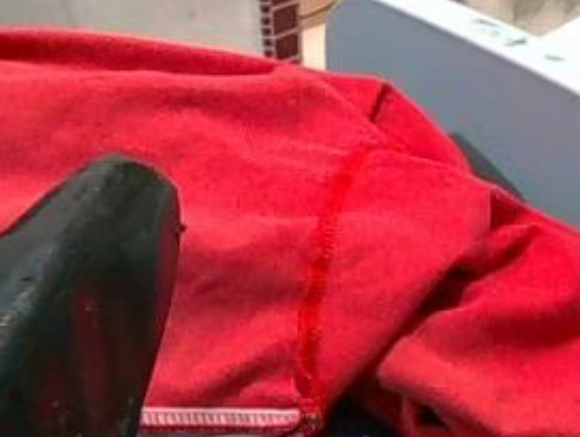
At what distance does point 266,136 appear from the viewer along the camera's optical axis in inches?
12.75

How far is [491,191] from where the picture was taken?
0.328 meters

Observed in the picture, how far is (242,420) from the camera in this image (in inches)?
10.21

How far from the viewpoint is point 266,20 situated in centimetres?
124.9

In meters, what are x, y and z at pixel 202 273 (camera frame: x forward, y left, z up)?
(0.269, 0.026, -0.016)

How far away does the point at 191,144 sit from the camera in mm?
305

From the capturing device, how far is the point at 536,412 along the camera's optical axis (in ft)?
0.887

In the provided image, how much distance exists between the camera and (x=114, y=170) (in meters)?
0.098

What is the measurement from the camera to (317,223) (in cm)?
29.1

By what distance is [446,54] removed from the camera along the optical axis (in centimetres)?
43.1

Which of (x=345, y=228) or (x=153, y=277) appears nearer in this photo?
(x=153, y=277)

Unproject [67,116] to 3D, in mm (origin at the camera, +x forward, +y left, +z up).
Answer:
(294, 73, 34)

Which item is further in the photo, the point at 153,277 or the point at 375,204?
the point at 375,204

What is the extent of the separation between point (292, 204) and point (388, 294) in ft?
0.153

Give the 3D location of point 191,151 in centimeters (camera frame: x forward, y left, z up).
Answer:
(30.3, 3.3, 2.4)

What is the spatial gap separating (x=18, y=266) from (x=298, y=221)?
216mm

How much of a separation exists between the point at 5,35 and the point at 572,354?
0.243 metres

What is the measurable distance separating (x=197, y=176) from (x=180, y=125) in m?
0.022

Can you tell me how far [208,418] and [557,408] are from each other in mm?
110

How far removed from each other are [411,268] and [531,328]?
52 mm
